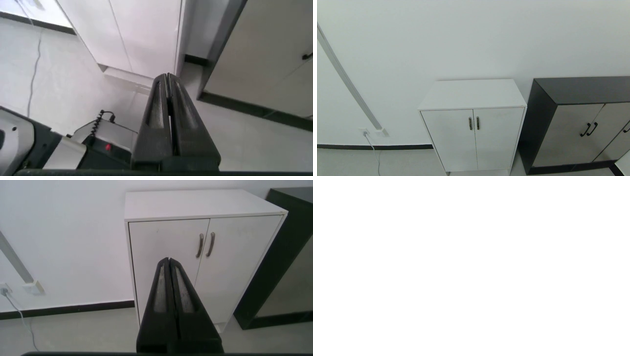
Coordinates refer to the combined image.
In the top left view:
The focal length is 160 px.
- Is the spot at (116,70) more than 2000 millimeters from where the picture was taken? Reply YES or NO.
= NO
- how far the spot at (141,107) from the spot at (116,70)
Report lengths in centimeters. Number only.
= 39.0
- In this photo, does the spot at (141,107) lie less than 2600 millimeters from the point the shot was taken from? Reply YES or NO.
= YES
